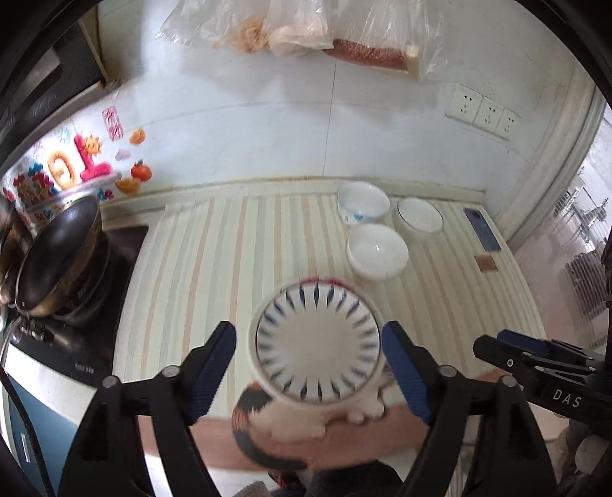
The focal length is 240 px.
Operator: How far is the small brown tag at [485, 263] from me, looking through this camera in m? Round it.
Robot: 0.49 metres
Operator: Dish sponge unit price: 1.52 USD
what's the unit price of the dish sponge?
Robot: The dish sponge is 1.52 USD per unit.
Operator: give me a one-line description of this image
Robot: A wide-angle view of a kitchen counter with a striped covering, some dishes, a stove with a dark pan on the left, and black gripper jaws in the foreground.
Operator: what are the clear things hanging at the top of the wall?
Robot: They're transparent plastic bags with stuff inside.
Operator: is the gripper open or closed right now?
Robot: The gripper is open.
Operator: Which is farther out, the phone at [479, 229] or the striped mat at [229, 267]?
Robot: The phone
Operator: How far would I have to move to get from the small brown tag at [485, 263] to the striped mat at [229, 267] in a straight line in m? Round it.
Robot: 0.62 metres
